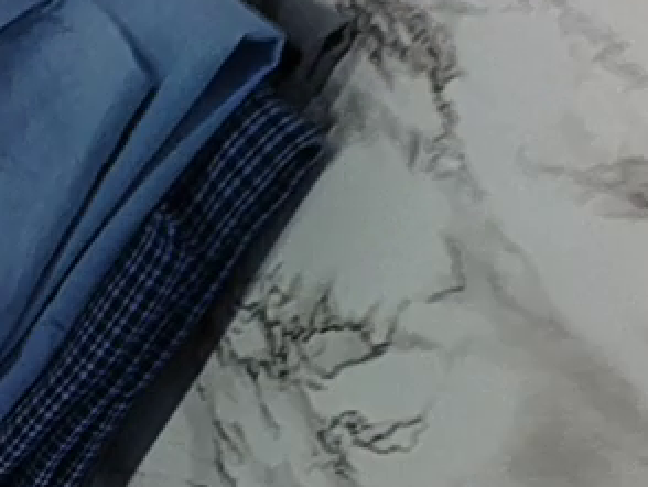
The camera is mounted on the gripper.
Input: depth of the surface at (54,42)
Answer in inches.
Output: ~9.3 inches
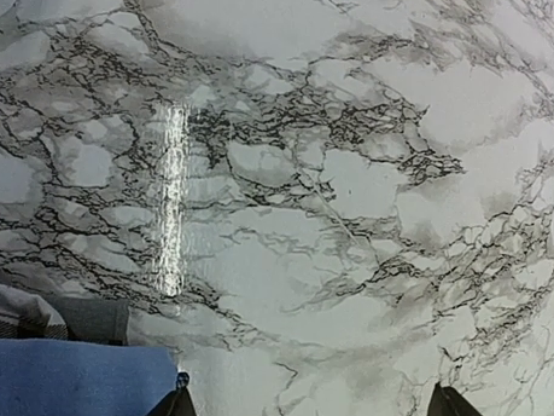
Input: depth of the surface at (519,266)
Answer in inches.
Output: ~12.2 inches
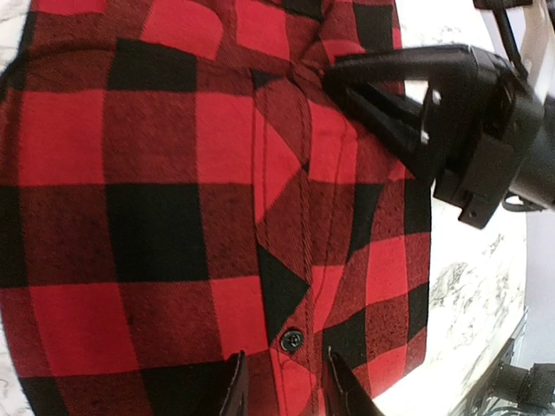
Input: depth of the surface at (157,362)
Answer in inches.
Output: ~4.1 inches
